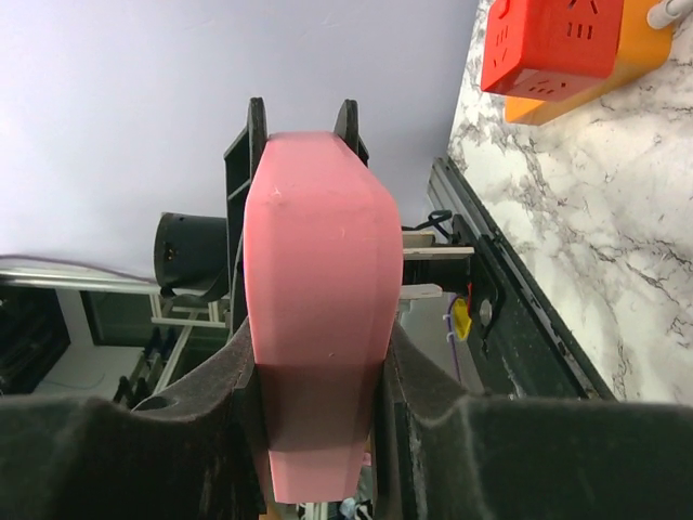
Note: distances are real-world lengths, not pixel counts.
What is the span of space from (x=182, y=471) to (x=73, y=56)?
0.81 meters

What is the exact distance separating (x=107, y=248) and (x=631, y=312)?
881 millimetres

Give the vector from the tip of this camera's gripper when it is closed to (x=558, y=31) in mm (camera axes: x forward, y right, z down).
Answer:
(92, 126, -152)

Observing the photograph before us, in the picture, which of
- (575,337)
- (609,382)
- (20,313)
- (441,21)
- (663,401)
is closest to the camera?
(663,401)

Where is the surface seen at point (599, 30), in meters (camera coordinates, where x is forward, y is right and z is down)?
(0.243, 0.144, -0.134)

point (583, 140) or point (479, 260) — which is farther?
point (479, 260)

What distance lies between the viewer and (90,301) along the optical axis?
3.05 metres

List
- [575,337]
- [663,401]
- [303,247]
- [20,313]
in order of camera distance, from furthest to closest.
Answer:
[20,313] > [575,337] > [303,247] > [663,401]

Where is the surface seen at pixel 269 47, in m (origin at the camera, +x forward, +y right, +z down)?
(0.662, -0.127, -0.339)

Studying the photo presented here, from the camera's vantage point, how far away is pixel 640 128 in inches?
10.52

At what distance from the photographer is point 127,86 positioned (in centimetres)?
68.3

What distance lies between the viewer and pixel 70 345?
10.844 ft

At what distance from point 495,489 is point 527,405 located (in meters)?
0.01

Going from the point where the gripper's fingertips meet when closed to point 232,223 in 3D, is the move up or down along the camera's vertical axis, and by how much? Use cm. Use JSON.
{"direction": "up", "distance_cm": 4.0}

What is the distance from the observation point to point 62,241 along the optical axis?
2.723 feet

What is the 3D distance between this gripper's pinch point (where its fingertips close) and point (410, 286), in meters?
0.37

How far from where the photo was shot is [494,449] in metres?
0.04

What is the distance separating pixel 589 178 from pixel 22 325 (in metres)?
3.53

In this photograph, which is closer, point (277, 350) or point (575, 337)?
point (277, 350)

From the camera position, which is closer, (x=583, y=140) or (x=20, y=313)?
(x=583, y=140)

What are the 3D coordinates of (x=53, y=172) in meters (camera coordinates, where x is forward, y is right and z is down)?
(0.755, -0.533, -0.162)

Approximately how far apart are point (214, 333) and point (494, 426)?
3.05 meters

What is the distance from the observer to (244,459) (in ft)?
0.30

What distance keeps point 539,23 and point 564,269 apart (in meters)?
0.19

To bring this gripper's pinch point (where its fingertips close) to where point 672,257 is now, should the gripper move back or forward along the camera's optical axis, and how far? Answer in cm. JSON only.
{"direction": "forward", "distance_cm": 8.8}

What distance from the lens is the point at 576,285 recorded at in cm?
32.5

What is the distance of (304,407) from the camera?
10.8cm
